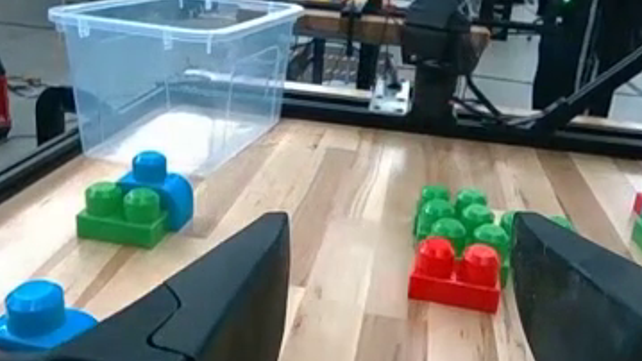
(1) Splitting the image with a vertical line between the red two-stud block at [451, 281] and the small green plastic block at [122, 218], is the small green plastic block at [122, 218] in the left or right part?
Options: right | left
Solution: left
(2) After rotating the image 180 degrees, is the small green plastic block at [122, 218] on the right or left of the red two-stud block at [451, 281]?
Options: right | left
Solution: right
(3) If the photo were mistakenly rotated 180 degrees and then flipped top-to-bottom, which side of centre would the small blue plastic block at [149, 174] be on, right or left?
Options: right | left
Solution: right
